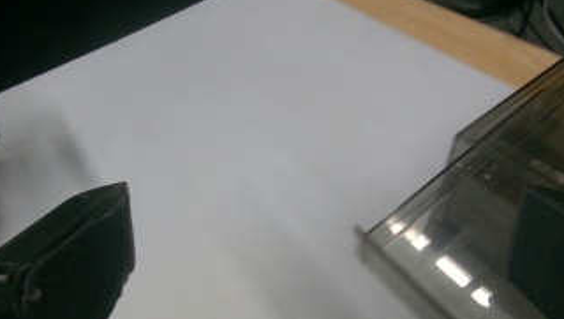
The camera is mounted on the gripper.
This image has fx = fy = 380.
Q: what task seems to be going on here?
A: hard to tell, maybe reaching toward the clear plastic case
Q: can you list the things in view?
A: white surface, clear smoky plastic case, dark gripper fingers, wood-coloured strip, some dark cables
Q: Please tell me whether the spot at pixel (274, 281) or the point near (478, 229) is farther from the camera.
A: The spot at pixel (274, 281) is the farther one.
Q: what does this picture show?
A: a blurry close-up of a white surface with a see-through smoky plastic box-like thing on the right and dark gripper fingers at the edges.
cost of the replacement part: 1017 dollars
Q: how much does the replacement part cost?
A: 1017 dollars
